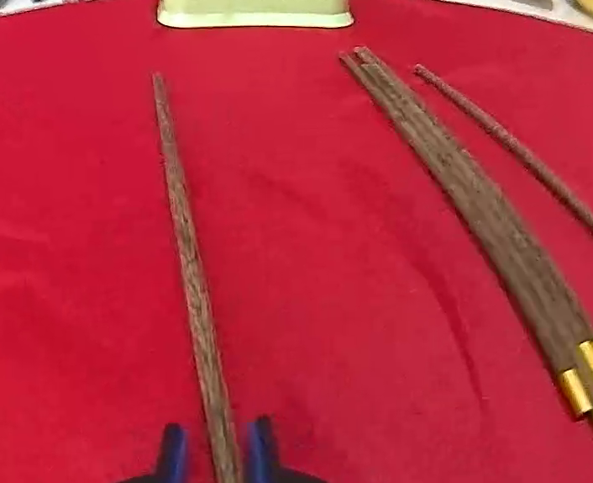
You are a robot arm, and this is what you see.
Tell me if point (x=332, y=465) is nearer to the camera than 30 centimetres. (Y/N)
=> Y.
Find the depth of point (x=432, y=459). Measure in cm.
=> 13.1 centimetres.
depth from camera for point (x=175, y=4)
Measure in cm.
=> 33.5 centimetres.
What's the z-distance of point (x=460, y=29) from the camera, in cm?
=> 39.9 centimetres.
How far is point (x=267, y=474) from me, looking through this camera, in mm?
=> 93 millimetres.
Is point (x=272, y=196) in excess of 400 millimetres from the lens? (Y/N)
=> N.
